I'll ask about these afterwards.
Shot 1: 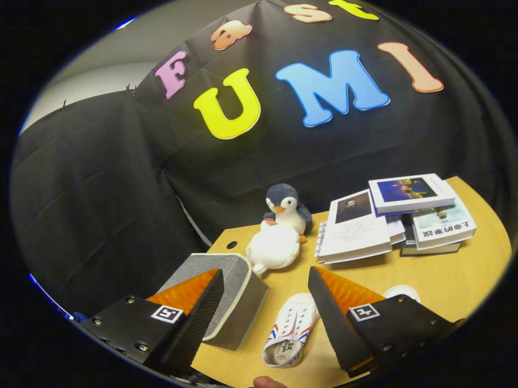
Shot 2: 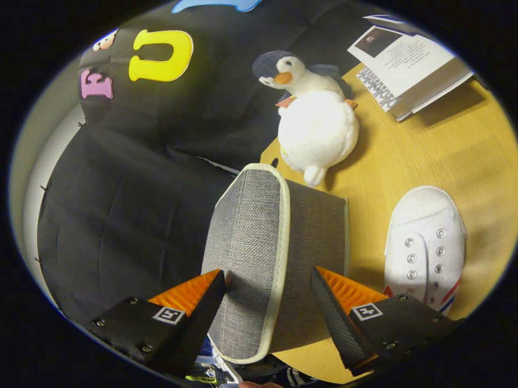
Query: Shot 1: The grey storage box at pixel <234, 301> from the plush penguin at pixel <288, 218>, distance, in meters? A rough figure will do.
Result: 0.33 m
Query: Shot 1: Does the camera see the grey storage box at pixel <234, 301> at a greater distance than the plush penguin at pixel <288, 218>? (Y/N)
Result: N
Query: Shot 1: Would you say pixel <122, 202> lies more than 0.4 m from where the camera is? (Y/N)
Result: Y
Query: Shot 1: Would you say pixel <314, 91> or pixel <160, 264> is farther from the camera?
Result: Pixel <160, 264>
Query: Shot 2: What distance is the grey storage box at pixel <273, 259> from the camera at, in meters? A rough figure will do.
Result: 0.14 m
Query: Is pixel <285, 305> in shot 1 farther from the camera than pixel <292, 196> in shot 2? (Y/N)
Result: Y
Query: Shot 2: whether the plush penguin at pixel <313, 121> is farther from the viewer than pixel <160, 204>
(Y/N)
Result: N
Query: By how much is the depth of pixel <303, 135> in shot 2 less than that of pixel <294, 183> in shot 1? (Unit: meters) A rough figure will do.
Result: 0.47 m
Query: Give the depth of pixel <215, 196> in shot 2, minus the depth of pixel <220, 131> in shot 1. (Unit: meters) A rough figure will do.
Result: 0.26 m
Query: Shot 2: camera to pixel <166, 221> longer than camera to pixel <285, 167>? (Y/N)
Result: Y
